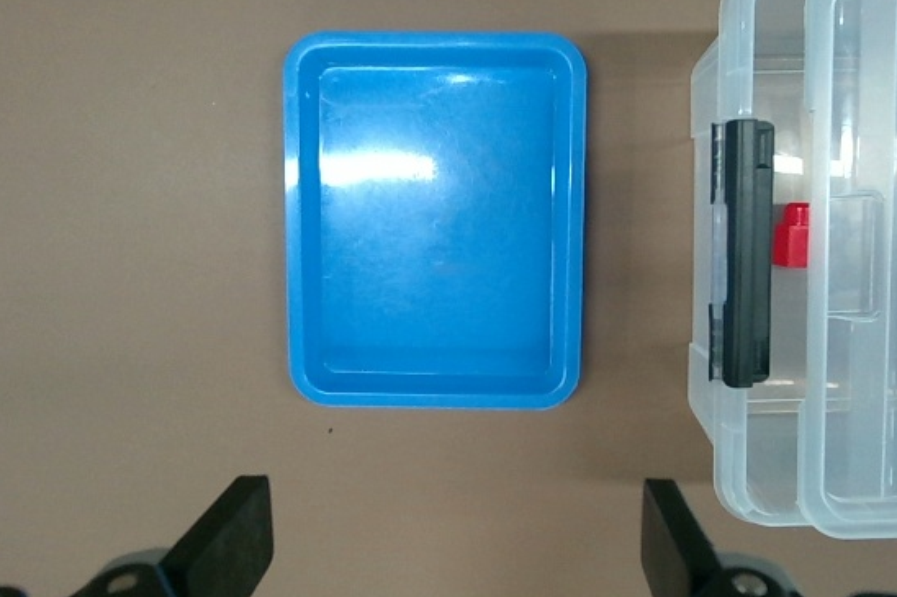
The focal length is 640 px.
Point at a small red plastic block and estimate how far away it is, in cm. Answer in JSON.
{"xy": [791, 233], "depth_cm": 55.3}
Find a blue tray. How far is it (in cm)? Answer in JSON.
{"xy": [434, 146], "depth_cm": 58.0}
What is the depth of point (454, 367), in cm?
60.1
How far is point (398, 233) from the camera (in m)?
0.59
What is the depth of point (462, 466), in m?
0.61
